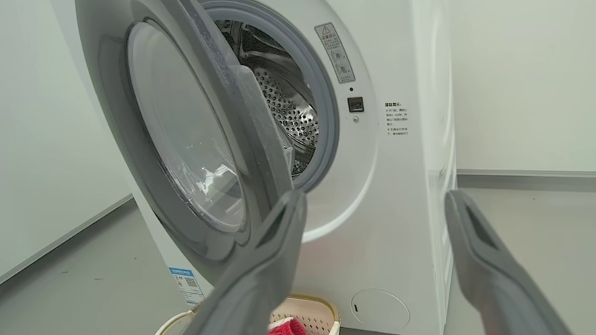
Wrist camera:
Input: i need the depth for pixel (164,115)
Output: Around 22.5 inches.
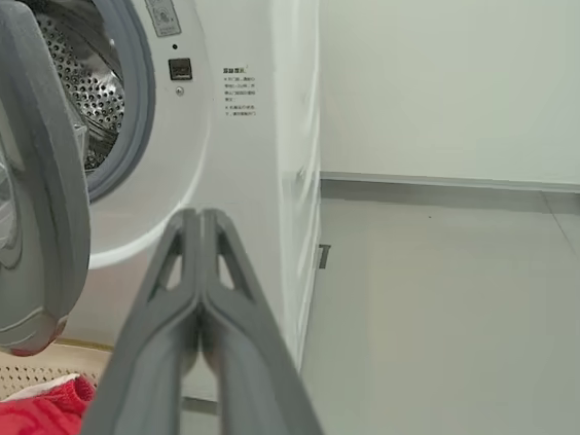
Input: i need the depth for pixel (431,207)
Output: Around 47.6 inches.
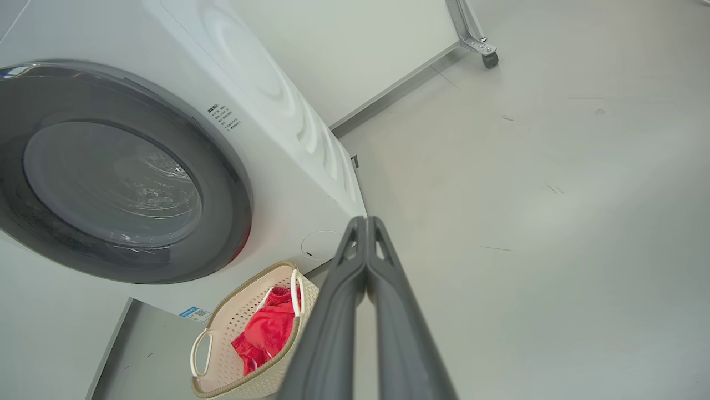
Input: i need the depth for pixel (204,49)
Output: Around 16.8 inches.
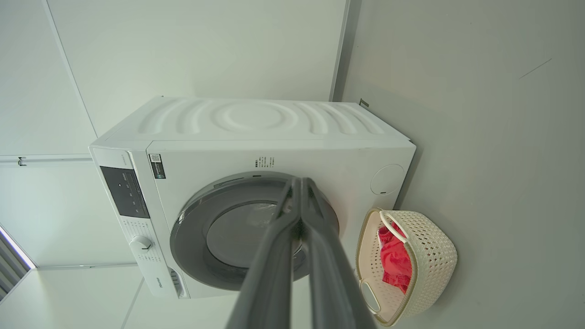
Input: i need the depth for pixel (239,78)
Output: Around 38.0 inches.
